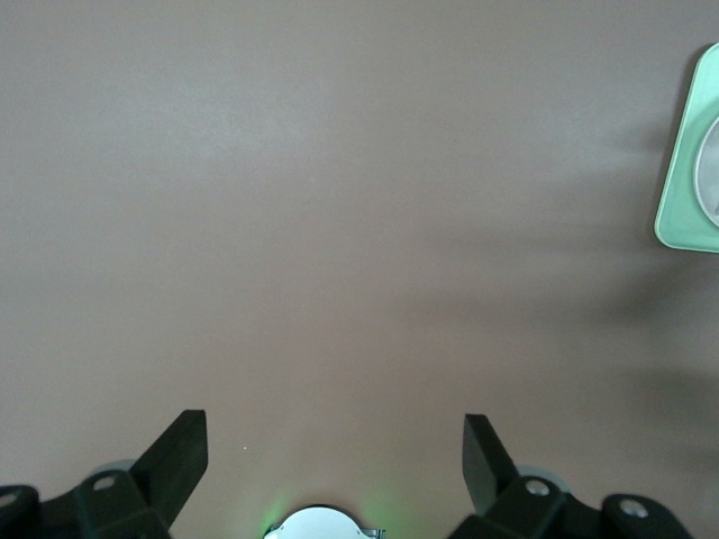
Which is closer to where the photo was taken from, the spot at pixel <198, 465> or the spot at pixel <451, 283>?
Answer: The spot at pixel <198, 465>
Of the spot at pixel <227, 157> and the spot at pixel <391, 478>, which sits deeper in the scene?
Answer: The spot at pixel <391, 478>
Is distance camera to the spot at pixel <271, 246> smaller than 1400 millimetres?
Answer: Yes
Is the spot at pixel <133, 69> in excess of 800 millimetres from the lens?
Answer: No
